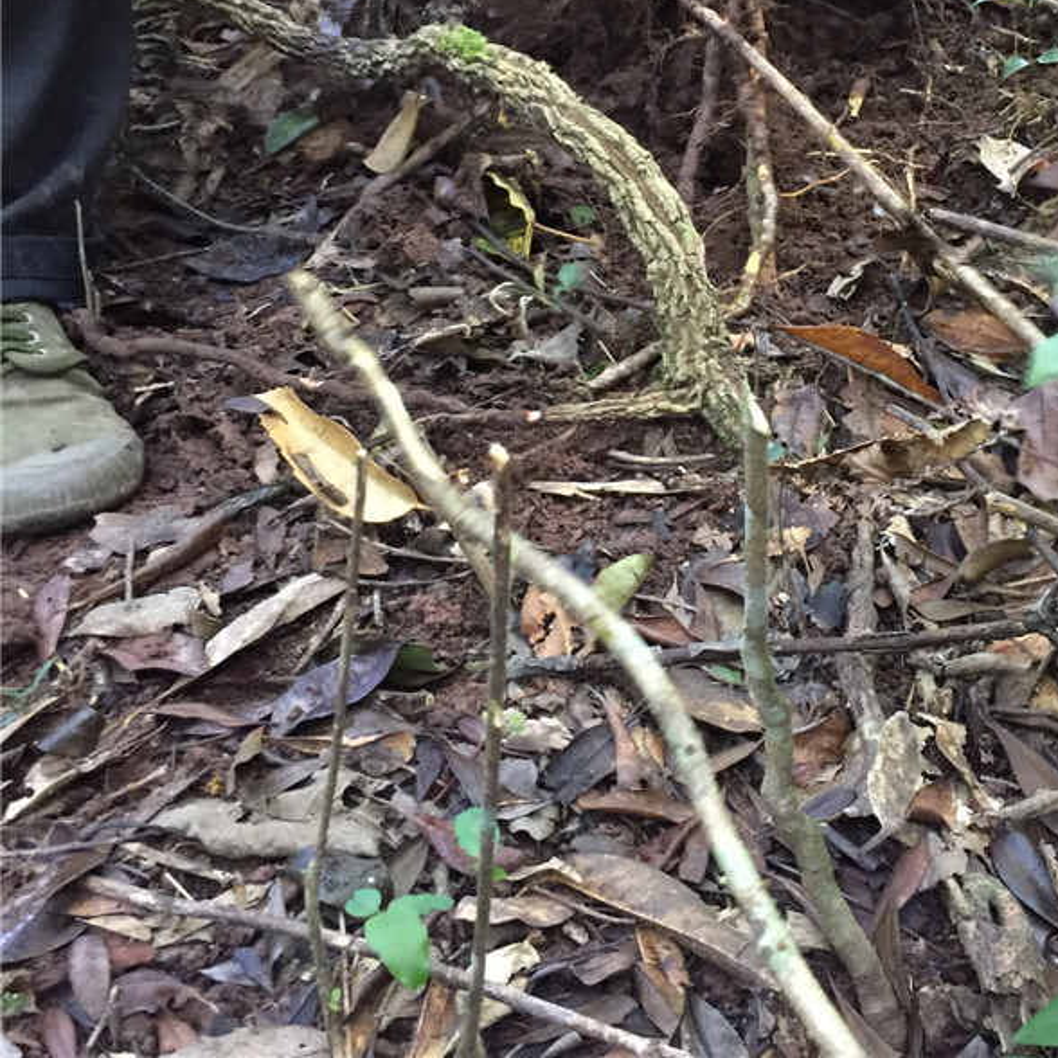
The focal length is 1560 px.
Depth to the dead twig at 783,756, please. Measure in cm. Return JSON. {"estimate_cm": 77.9}
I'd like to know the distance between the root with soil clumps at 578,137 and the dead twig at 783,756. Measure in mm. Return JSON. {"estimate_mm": 559}
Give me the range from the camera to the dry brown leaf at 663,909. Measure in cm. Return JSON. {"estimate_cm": 88.1}
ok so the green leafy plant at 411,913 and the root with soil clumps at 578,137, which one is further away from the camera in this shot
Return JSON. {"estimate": "root with soil clumps"}
